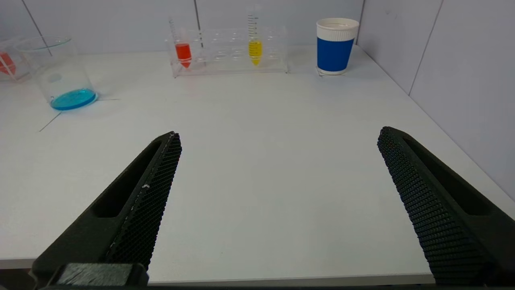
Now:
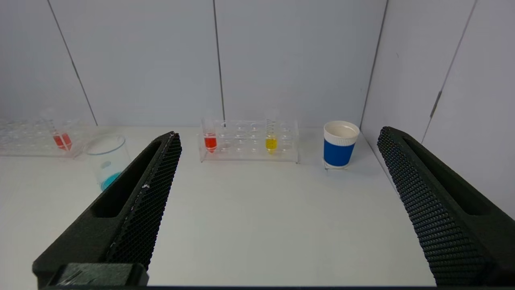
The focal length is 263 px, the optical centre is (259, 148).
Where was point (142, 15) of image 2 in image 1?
out of view
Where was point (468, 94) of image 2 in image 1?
out of view
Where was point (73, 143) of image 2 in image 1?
[16, 65]
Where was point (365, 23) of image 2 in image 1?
out of view
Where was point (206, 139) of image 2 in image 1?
[177, 47]
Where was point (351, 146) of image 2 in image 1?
[350, 43]
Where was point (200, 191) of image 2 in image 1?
[172, 101]
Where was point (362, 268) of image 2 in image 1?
[371, 156]
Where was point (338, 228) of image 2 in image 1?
[338, 123]
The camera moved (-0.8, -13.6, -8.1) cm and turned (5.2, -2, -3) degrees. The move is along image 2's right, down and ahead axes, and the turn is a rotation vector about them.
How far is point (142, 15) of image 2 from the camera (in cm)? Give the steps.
Same point in image 1: out of view, so can't triangulate
Depth ≈ 62.6 cm
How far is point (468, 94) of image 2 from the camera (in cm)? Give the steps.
Same point in image 1: out of view, so can't triangulate
Depth ≈ 35.6 cm
